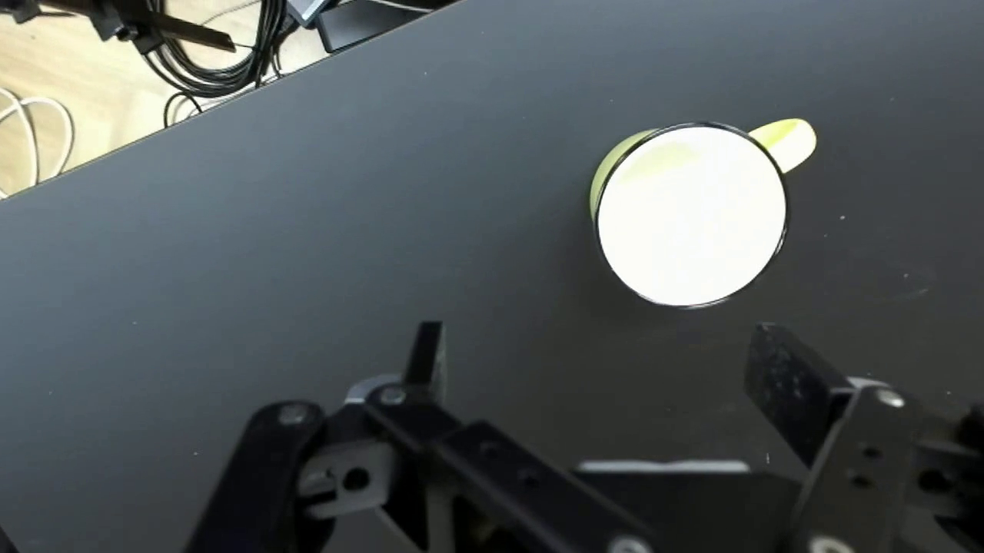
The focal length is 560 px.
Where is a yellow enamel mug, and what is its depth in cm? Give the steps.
Location: (692, 218)
Edges: (591, 219), (787, 211)
Size in the image = √((787 − 591)² + (219 − 211)²) = 196 px
Real size ≈ 9.8 cm
Depth = focal length × real size / size in the image = 560 × 9.8 / 196 = 28.0 cm
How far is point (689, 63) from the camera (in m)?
0.35
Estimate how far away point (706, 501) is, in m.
0.09
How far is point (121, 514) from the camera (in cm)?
46.3
